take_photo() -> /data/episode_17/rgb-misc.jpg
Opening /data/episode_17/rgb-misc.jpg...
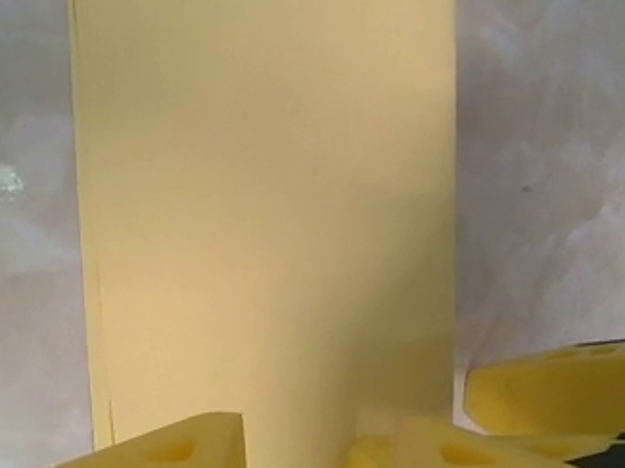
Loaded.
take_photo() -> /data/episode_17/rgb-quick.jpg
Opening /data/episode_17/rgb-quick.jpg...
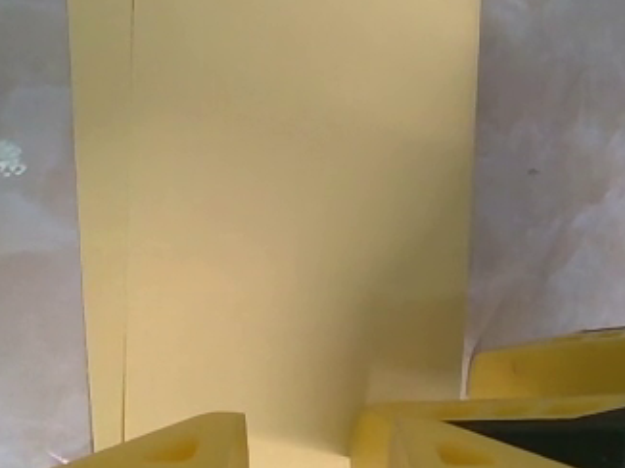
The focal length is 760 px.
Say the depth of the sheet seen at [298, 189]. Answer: Looks like 15.5 centimeters.
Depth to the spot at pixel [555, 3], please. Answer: Somewhere near 23.3 centimeters.
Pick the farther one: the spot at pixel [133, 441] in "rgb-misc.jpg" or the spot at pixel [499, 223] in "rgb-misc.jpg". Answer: Farther: the spot at pixel [499, 223] in "rgb-misc.jpg"
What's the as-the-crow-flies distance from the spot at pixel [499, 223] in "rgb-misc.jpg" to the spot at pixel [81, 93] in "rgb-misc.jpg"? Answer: I get 14.3 centimeters.
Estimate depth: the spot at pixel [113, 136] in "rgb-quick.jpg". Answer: Somewhere near 13.7 centimeters.
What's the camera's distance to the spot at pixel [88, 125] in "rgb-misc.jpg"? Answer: Approximately 13.4 centimeters.
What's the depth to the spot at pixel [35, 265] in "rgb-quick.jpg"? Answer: Its depth is about 13.1 centimeters.
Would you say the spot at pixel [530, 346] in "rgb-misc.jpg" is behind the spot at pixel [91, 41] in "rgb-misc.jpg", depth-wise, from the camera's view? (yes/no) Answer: Yes
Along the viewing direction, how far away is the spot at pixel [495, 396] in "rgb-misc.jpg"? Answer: 21.4 centimeters or so.
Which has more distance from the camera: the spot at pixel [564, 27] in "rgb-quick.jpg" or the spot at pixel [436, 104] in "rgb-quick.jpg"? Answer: the spot at pixel [564, 27] in "rgb-quick.jpg"
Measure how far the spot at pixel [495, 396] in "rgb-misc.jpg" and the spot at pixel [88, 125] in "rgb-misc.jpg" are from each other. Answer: approx 13.7 centimeters
